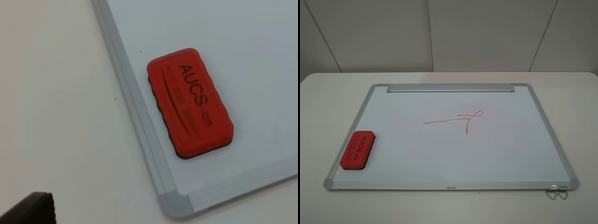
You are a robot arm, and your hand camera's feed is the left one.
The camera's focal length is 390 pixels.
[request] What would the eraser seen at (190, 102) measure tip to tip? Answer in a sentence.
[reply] Tip to tip, the eraser seen at (190, 102) measures about 0.105m.
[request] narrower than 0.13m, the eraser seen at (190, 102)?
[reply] Yep
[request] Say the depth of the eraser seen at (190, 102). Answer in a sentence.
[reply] From the lens, the eraser seen at (190, 102) is about 0.363m away.
